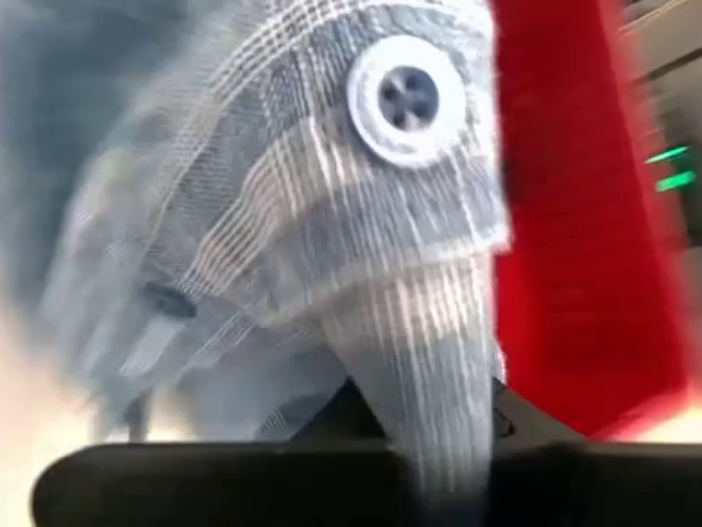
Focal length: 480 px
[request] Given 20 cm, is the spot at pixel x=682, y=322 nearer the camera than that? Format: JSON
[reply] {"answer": false}
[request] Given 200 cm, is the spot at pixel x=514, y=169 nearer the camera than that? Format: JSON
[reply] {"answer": true}
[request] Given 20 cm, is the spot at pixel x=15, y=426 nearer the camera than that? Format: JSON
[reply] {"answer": false}
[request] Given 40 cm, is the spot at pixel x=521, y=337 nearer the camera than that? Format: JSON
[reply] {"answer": false}
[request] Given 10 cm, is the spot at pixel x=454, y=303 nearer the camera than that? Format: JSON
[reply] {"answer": true}
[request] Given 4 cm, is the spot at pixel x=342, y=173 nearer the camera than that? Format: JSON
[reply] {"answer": false}
